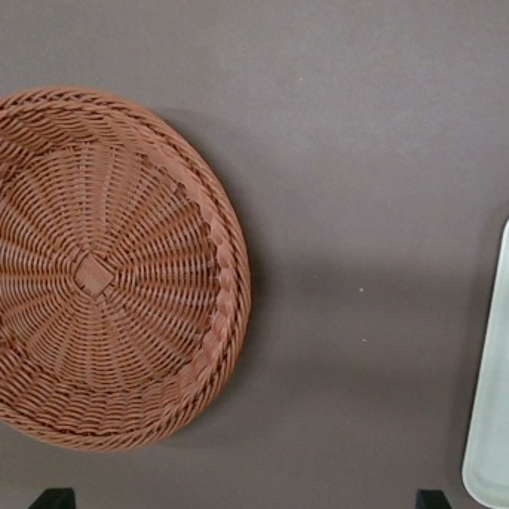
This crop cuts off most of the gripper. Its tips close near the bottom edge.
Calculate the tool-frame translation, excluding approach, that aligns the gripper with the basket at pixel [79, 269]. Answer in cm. Left: 17.1 cm, up: 3.4 cm.
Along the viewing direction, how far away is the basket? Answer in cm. 49.6 cm.
